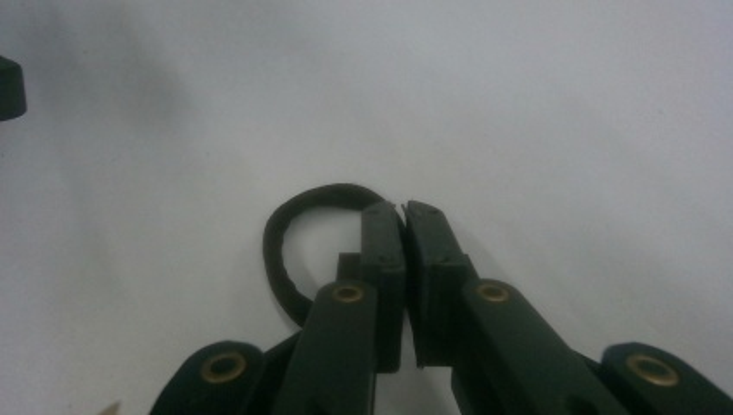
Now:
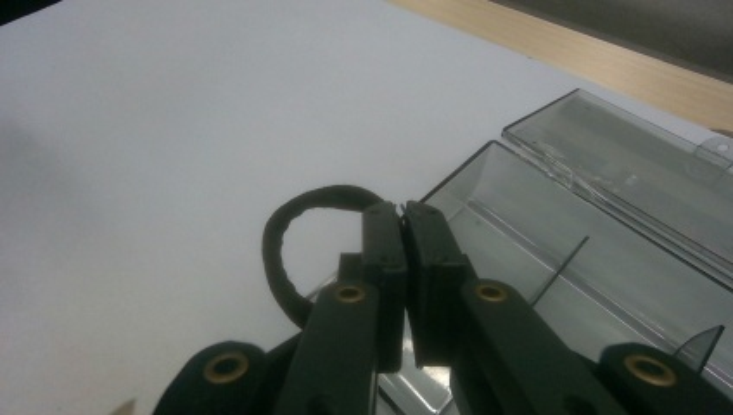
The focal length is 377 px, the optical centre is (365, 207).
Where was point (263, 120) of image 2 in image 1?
[599, 22]
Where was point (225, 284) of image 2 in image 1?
[577, 289]
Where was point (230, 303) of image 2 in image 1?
[592, 329]
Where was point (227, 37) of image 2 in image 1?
out of view
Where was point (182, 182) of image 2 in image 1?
[478, 90]
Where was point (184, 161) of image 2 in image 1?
[476, 58]
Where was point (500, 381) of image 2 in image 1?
on the gripper
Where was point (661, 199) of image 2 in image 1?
out of view
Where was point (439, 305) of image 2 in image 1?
on the gripper
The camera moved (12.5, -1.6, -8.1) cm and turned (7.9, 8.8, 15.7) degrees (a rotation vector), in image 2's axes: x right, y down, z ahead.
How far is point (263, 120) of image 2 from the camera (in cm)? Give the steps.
Match in image 1: (599, 22)
Lens distortion: small
Without the rotation = (599, 22) rotated by (-7.9, -8.8, -15.7) degrees = (471, 51)
Disparity in x = 471 - 263 = 208 px
Pixels from centre = 471 - 365 = 106 px
Depth = (focal length * move right - pixels from centre * move ahead) / disparity = (377 * 12.5 - 106 * (-8.1)) / 208 = (4712.5 - (-858.6)) / 208 = 5571.1 / 208 = 26.8 cm
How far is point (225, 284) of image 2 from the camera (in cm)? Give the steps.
Match in image 1: (577, 289)
Lens distortion: small
Without the rotation = (577, 289) rotated by (-7.9, -8.8, -15.7) degrees = (532, 285)
Disparity in x = 532 - 225 = 307 px
Pixels from centre = 532 - 365 = 167 px
Depth = (focal length * move right - pixels from centre * move ahead) / disparity = (377 * 12.5 - 167 * (-8.1)) / 307 = (4712.5 - (-1352.7)) / 307 = 6065.2 / 307 = 19.8 cm
